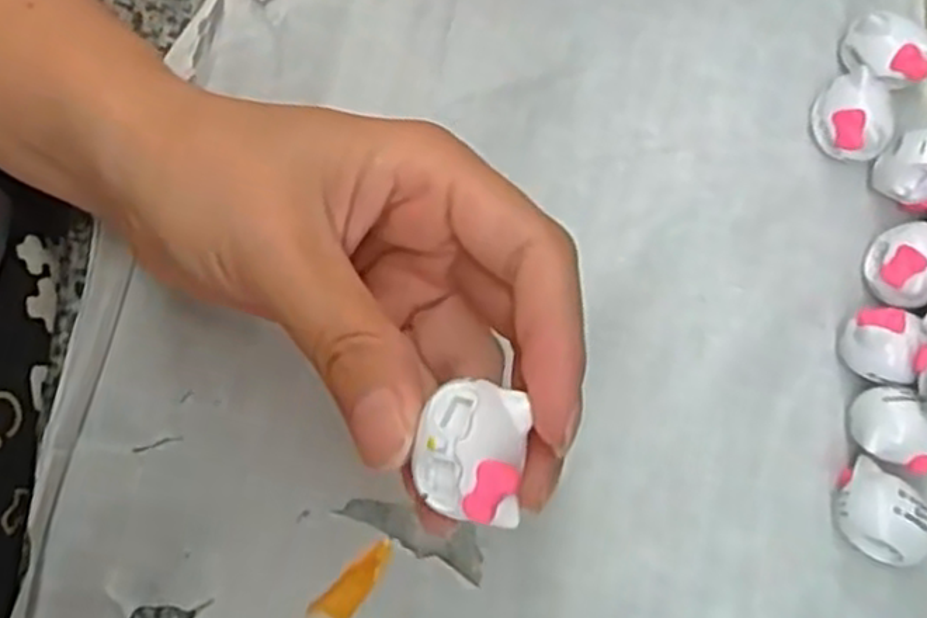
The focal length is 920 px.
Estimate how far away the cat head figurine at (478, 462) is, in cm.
16.8
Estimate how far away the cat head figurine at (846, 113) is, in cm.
26.6
